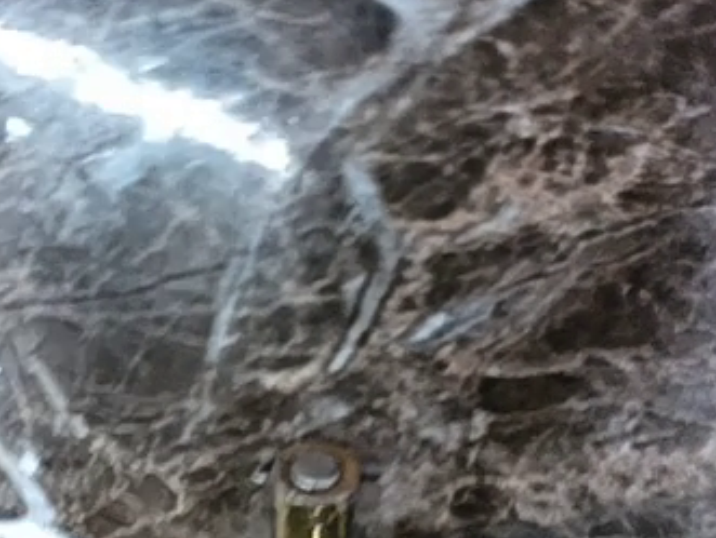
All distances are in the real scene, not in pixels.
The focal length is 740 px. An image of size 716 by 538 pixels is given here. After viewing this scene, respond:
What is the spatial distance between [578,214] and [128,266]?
48 mm

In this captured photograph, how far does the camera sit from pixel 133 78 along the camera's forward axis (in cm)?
6.8

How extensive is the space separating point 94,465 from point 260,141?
0.06 m

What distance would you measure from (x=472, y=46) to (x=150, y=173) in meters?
0.04

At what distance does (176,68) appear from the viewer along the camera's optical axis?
0.218 ft

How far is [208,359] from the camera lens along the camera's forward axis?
0.280ft

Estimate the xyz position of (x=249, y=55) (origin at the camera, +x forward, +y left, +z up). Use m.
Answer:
(0.065, 0.010, 0.019)

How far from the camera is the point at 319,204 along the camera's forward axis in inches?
2.84

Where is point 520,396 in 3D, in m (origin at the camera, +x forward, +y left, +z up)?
(0.081, -0.018, -0.014)

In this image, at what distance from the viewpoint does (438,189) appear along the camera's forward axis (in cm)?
6.9

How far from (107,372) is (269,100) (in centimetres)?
4.4

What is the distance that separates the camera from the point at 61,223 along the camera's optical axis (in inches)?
3.10

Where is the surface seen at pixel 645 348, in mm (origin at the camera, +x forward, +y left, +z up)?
(75, -31, -8)

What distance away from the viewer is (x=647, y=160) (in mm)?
64

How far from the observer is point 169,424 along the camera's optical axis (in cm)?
9.3

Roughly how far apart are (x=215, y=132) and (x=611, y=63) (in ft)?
0.12

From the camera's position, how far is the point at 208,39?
6.5 centimetres

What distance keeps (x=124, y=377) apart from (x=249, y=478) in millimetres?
22
